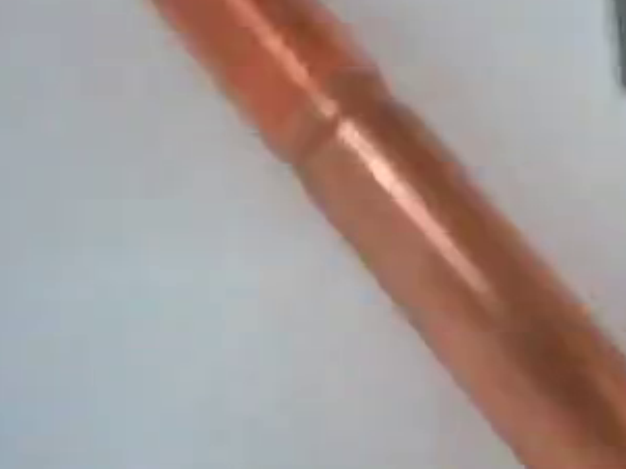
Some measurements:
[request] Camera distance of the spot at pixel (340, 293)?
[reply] 14.9 cm.
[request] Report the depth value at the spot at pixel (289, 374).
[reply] 15.1 cm.
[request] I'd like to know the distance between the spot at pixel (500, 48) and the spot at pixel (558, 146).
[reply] 1.8 cm.
